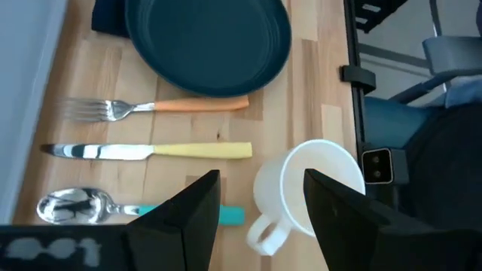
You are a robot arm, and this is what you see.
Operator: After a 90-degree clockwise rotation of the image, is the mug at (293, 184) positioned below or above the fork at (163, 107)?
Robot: below
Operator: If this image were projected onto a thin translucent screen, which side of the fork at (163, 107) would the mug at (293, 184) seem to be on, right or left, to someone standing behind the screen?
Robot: left
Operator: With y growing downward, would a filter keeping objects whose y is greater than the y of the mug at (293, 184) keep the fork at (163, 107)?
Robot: no
